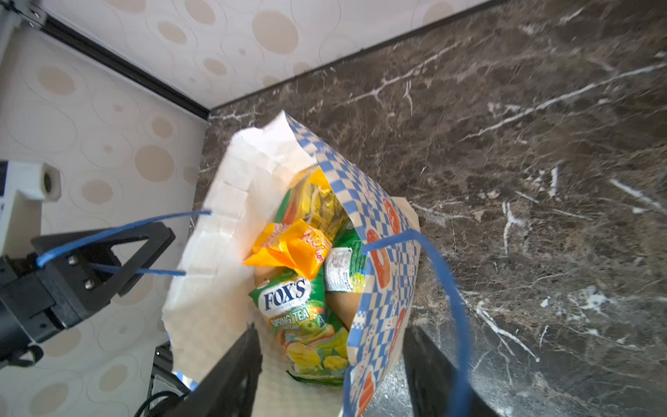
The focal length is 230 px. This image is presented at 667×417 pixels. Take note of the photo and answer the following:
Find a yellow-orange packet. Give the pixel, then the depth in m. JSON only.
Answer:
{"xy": [292, 248], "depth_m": 0.258}

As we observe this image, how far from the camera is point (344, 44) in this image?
0.551 metres

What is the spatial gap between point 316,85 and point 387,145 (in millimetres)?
254

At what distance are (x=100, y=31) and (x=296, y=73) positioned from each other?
46.7 cm

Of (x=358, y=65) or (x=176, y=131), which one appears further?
(x=176, y=131)

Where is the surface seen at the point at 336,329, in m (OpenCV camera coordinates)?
(0.004, 0.133, 0.269)

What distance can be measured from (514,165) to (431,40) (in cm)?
27.3

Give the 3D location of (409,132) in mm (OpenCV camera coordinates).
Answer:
(142, -129, 436)

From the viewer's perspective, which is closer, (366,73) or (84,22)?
(366,73)

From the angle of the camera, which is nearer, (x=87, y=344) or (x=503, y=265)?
(x=503, y=265)

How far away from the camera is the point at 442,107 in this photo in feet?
1.359

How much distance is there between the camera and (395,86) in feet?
1.536

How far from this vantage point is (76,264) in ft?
0.609

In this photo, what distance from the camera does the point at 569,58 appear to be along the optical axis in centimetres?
33.8

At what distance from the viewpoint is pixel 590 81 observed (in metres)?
0.321

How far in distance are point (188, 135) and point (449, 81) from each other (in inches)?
32.00

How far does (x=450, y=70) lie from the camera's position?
0.420 meters

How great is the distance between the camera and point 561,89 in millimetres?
336
